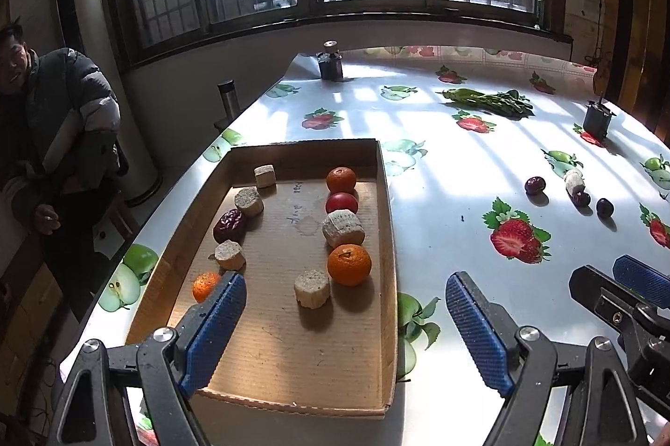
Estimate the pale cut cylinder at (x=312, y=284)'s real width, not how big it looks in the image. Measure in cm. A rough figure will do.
3 centimeters
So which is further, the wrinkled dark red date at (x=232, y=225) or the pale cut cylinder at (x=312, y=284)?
The wrinkled dark red date
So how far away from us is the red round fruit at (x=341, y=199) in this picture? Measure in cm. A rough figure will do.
28 centimeters
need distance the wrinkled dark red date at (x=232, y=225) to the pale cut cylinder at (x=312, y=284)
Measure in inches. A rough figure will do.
5 inches
